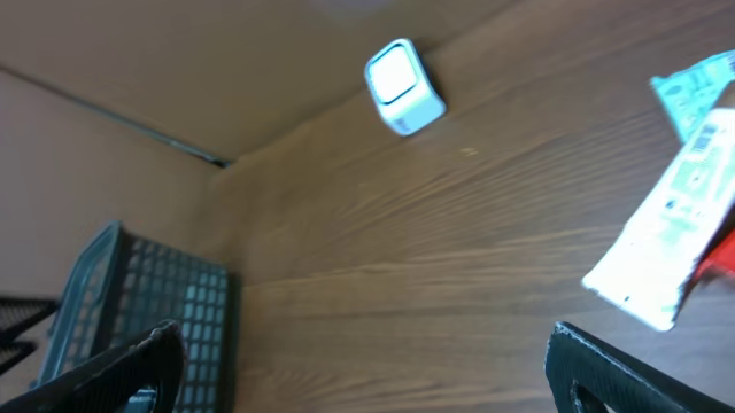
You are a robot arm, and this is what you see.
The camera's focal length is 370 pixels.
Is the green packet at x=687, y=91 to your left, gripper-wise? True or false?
False.
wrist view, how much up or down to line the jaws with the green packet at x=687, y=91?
Around 0.022m up, I think.
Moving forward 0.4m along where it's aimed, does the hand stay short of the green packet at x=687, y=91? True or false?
False.
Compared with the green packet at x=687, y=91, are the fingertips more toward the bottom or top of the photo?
The fingertips are closer to the bottom edge than the green packet at x=687, y=91.
